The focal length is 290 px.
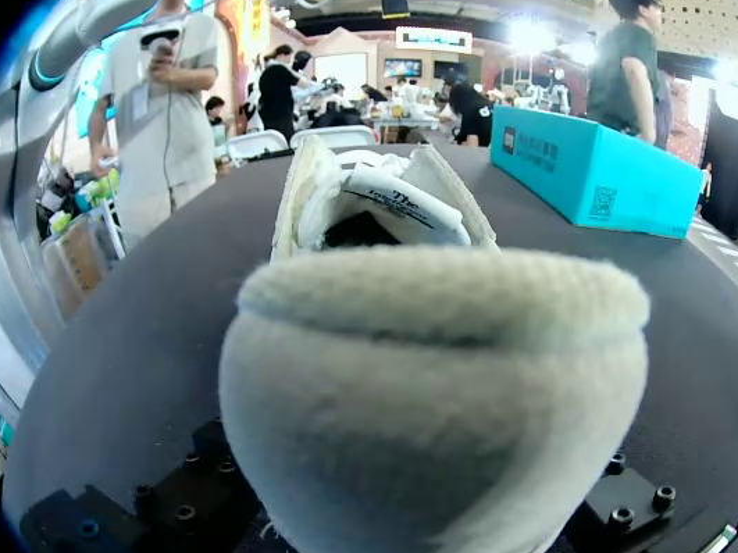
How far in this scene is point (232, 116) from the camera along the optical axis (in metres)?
3.65

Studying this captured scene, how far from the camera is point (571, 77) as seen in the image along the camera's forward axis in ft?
8.94

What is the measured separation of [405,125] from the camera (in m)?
2.29

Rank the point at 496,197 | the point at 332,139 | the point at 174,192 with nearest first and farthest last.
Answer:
the point at 496,197
the point at 174,192
the point at 332,139

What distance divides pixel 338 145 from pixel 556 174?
45.33 inches

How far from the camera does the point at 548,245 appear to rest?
10.44 inches

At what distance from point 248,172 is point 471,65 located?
527.1 centimetres

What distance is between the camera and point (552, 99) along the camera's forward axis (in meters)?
3.02

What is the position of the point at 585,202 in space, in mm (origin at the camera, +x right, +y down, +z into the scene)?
(266, -100, 285)

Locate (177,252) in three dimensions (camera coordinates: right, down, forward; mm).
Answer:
(-242, -35, 311)

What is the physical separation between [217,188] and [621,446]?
713 mm

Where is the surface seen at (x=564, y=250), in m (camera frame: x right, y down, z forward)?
(0.202, -0.031, 0.255)

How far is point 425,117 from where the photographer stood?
2.27 metres

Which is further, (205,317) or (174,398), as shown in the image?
(205,317)

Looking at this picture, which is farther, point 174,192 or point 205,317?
point 174,192

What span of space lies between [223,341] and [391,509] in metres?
0.18

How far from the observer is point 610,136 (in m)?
0.23

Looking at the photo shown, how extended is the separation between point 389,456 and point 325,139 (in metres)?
1.42

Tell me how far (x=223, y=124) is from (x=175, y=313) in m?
2.60

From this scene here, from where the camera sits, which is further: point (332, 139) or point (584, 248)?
point (332, 139)

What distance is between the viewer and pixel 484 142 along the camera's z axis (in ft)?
5.26

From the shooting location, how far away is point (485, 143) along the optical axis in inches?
63.18

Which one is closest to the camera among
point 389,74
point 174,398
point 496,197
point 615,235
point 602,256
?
point 174,398
